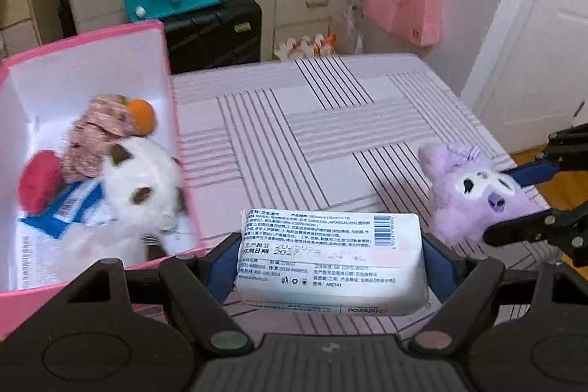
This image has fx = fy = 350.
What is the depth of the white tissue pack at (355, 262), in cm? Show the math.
Actual size: about 7.2 cm
Endpoints: (238, 259), (424, 265)
Size in the image = sqrt((424 - 238)^2 + (265 - 259)^2) = 186 px
Distance = focal length * actual size / size in the image = 350 * 7.2 / 186 = 13.5 cm
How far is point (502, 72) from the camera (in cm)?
94.8
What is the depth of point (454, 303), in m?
0.073
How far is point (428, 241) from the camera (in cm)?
13.3
